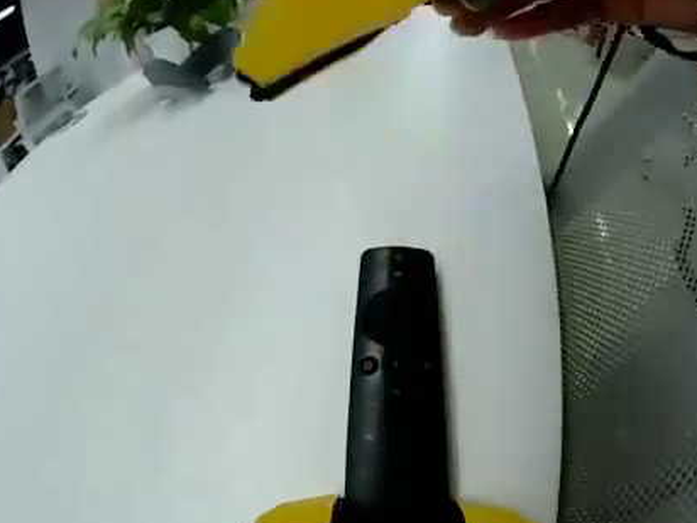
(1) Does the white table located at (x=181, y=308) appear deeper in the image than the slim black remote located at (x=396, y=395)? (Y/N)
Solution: Y
